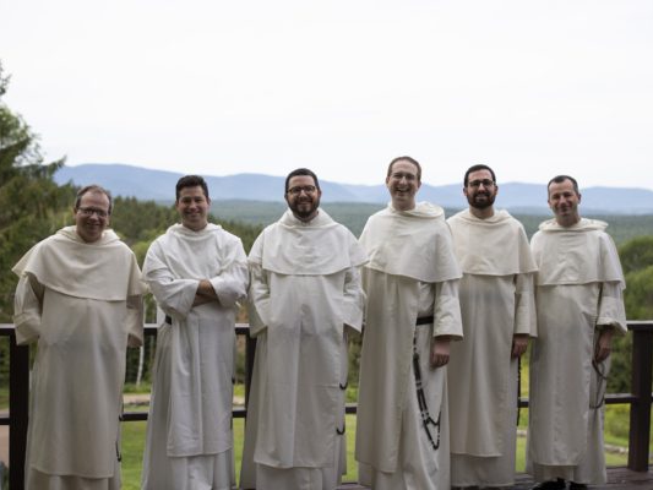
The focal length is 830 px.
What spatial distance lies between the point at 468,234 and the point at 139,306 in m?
1.97

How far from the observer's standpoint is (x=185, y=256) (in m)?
4.50

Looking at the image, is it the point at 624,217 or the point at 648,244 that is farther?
the point at 624,217

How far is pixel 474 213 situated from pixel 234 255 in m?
1.52

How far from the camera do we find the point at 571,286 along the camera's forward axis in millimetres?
5038

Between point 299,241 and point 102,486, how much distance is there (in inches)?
66.2

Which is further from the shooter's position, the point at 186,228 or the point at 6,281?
the point at 6,281

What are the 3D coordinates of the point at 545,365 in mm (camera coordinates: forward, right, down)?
(5062, 1333, 734)

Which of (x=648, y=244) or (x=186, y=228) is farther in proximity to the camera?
(x=648, y=244)

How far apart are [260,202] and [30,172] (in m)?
38.8

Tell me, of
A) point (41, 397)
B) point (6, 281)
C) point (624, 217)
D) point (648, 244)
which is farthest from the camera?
point (624, 217)

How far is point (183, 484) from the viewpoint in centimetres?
439

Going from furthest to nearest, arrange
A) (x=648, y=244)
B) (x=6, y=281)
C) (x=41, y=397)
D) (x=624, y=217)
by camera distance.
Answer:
1. (x=624, y=217)
2. (x=648, y=244)
3. (x=6, y=281)
4. (x=41, y=397)

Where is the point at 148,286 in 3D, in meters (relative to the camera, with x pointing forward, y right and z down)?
(4.49, -0.96, 0.22)

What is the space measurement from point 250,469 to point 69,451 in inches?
39.0

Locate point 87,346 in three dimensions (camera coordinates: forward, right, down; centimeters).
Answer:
(436, -125, 53)

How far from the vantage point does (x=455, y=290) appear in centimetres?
470

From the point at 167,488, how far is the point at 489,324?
80.6 inches

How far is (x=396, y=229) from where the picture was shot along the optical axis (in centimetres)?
480

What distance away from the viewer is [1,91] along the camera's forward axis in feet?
96.8

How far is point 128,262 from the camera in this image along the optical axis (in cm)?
450

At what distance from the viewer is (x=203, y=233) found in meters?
4.56

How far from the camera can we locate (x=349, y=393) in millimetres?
33874
